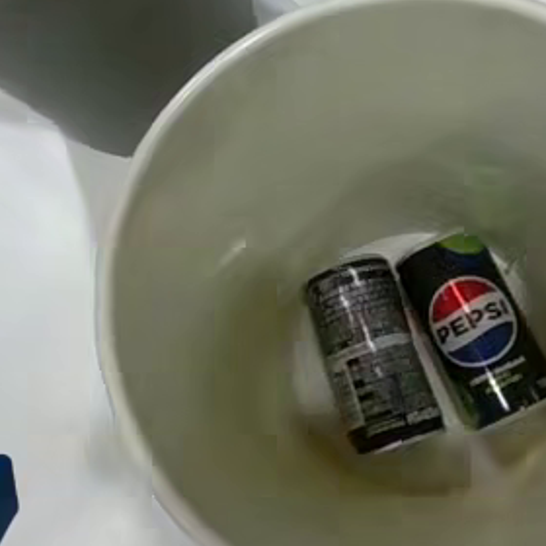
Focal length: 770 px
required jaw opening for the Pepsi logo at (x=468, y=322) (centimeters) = 4
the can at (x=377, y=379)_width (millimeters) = 47
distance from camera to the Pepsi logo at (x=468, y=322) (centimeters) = 40
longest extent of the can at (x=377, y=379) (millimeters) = 98
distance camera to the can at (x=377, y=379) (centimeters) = 39
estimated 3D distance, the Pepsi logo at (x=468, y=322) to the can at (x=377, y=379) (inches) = 2
